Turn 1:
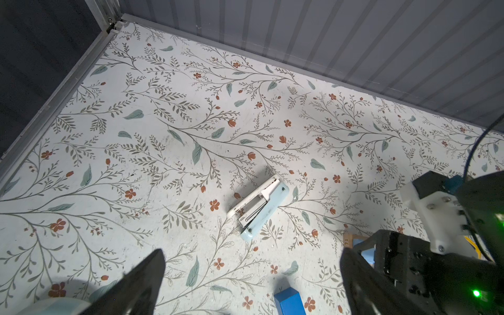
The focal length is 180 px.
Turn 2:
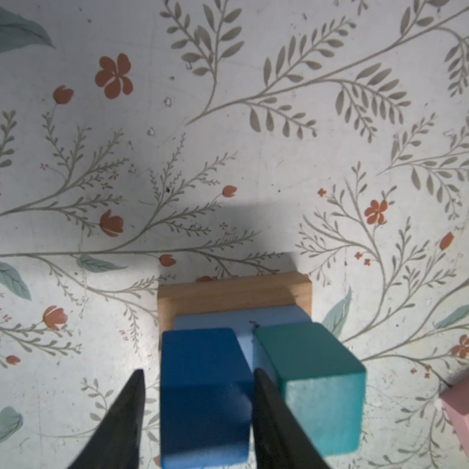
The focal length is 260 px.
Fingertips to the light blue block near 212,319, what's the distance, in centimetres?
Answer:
3.0 centimetres
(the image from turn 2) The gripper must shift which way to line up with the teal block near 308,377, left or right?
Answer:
Right
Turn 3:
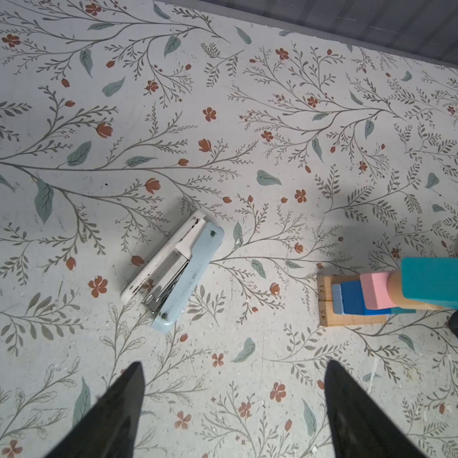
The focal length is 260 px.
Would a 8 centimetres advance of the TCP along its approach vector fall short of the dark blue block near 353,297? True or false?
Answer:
True
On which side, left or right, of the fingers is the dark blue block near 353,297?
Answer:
Right
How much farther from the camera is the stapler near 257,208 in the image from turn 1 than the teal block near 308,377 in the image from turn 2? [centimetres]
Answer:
18.7 centimetres
